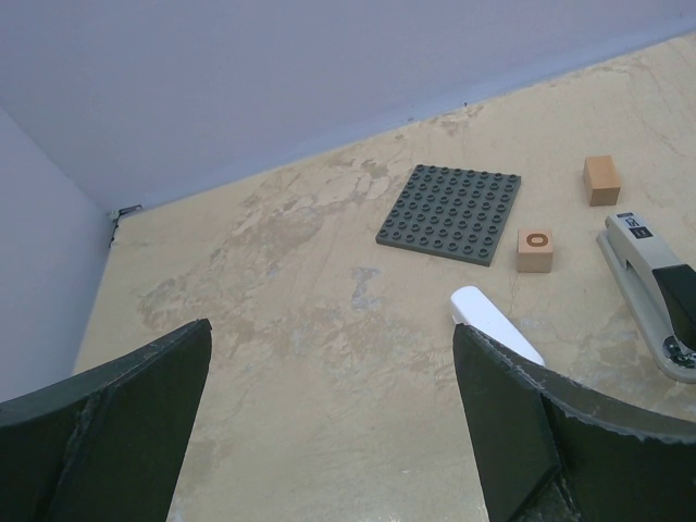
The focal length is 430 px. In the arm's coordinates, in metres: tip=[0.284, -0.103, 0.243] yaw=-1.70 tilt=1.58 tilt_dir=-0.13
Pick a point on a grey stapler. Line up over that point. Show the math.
Grey stapler: pixel (656, 283)
Going straight down, the gripper lands at: (425, 496)
Error right in the picture ≈ 0.198 m
Error up in the picture ≈ 0.120 m
Picture right, in the arm's axes = (cos(yaw), sin(yaw)) = (cos(-1.70), sin(-1.70)) = (-0.129, -0.992)
Picture up, in the arm's axes = (-sin(yaw), cos(yaw)) = (0.992, -0.129)
Move = error right · picture right + error up · picture up = 0.198 · (-0.129, -0.992) + 0.120 · (0.992, -0.129) = (0.093, -0.212) m
Target = tip + move = (0.284, -0.103) + (0.093, -0.212) = (0.377, -0.315) m
Length of the move = √(0.093² + (-0.212)²) = 0.232 m
Lined up already (within 0.02 m)? 0.232 ≥ 0.02, so no
